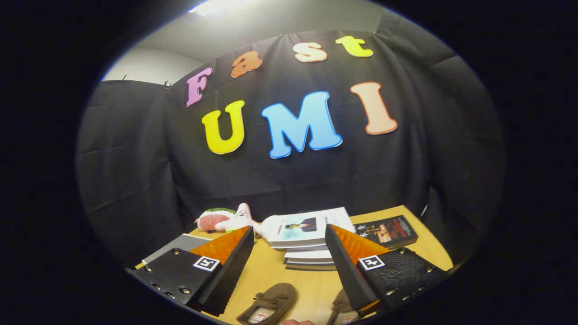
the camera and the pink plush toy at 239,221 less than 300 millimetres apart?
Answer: No.
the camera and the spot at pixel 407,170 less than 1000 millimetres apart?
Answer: Yes.
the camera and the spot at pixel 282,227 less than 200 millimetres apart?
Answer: No.
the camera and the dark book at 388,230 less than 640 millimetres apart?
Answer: Yes.
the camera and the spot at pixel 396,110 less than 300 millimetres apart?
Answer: No.
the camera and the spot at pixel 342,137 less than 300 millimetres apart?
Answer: No.
